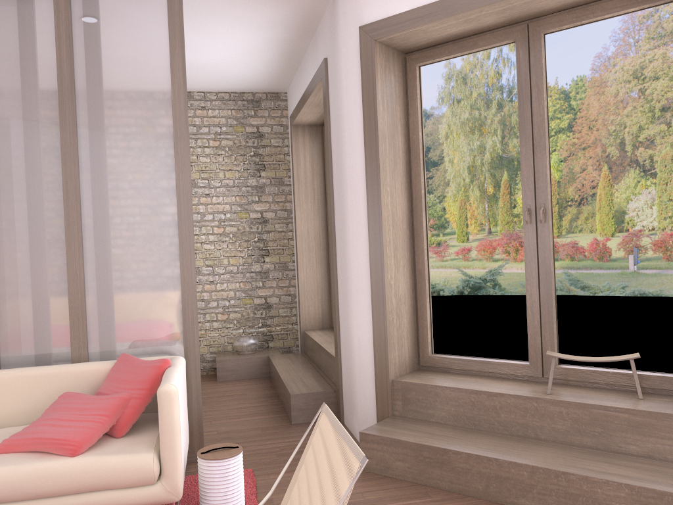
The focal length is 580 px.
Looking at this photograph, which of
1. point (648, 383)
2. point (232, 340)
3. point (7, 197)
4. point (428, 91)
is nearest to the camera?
point (648, 383)

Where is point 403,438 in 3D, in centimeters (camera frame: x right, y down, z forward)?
(40, 110, 346)

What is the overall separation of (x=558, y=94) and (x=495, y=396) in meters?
1.88

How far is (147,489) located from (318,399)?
1995mm

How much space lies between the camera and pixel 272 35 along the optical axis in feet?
16.5

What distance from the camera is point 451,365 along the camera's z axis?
4.04 m

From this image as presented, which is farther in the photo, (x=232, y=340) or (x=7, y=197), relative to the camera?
(x=232, y=340)

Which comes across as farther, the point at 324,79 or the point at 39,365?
the point at 324,79

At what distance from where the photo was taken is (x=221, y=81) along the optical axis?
6305mm

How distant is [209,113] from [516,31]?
3.97 m

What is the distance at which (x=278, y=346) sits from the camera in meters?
6.85

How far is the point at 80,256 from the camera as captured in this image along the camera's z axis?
374 cm

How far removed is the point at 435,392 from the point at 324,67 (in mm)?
2594

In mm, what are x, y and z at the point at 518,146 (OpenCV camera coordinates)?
(1164, -673, 3719)

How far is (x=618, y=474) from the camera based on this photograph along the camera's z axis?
279 cm

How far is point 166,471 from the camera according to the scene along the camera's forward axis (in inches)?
112

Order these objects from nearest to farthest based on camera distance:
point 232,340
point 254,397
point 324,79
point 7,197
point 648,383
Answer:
point 648,383, point 7,197, point 324,79, point 254,397, point 232,340

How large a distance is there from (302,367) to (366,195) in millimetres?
2281

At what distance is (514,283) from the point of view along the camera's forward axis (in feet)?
12.4

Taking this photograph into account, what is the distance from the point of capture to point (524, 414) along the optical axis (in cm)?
338

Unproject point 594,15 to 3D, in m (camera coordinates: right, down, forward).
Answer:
(1.51, -1.38, 3.40)

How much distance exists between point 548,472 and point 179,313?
242cm
